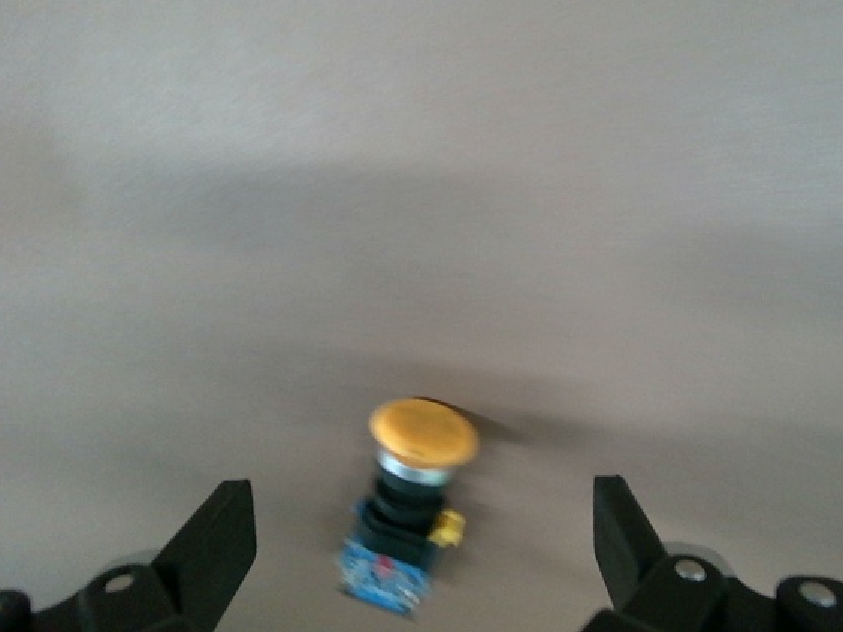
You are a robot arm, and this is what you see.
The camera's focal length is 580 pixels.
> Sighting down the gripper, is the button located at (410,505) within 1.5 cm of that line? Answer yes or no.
no
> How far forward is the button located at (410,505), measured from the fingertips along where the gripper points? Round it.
The button located at (410,505) lies ahead of the gripper tips, along the gripper axis, by 5 cm.
